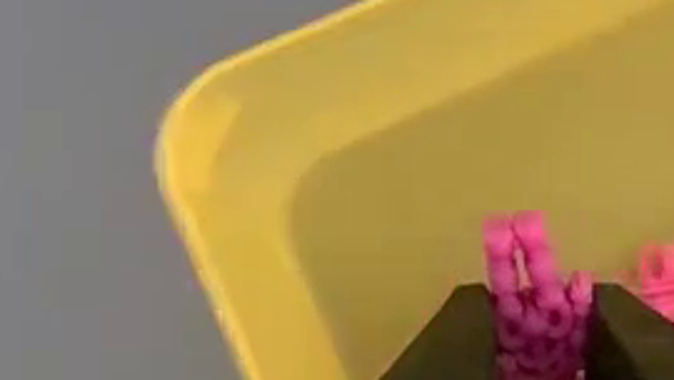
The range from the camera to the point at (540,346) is 0.096 metres.
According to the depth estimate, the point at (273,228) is 0.214 metres from the camera.
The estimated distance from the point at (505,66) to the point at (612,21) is 0.033 metres.
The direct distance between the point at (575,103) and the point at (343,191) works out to 0.067 metres.
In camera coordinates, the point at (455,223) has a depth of 0.213 metres.
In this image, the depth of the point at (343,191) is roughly 0.219 metres.
